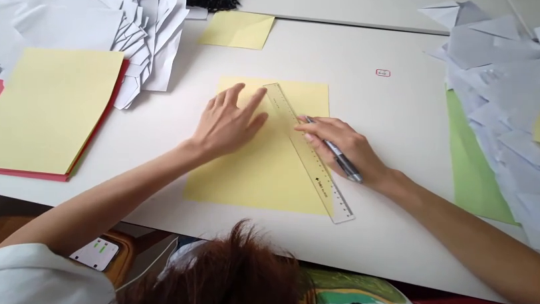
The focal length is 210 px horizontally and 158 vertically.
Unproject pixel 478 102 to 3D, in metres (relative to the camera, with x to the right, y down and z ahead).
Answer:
(0.369, -0.120, 0.398)

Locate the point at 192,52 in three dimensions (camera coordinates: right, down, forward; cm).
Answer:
(-16.7, -28.1, 39.2)

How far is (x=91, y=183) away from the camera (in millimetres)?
313

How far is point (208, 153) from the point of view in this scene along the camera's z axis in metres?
0.28

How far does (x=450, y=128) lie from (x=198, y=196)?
0.44m

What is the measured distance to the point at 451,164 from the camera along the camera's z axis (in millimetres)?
373

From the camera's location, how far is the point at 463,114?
1.290 ft

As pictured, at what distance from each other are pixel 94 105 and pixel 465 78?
69.5cm

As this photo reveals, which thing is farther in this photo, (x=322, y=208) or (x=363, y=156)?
(x=322, y=208)

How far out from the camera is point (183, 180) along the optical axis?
1.051 feet

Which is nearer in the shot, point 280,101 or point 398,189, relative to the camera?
point 398,189

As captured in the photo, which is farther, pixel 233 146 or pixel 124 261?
pixel 124 261

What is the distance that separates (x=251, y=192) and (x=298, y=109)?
19.7cm

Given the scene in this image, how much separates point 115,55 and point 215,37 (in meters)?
0.21

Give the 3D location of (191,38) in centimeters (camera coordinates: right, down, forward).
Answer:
(-17.7, -33.8, 40.4)

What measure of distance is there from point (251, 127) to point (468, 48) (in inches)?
20.31

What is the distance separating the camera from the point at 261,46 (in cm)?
41.0

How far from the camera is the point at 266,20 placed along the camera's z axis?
43.1 centimetres

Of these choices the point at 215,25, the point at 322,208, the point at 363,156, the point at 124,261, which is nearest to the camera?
the point at 363,156

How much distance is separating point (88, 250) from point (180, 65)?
0.67 meters

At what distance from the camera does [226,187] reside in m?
0.32

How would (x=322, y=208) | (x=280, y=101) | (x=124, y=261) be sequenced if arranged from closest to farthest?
(x=322, y=208) < (x=280, y=101) < (x=124, y=261)

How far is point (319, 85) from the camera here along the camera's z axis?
1.281 feet
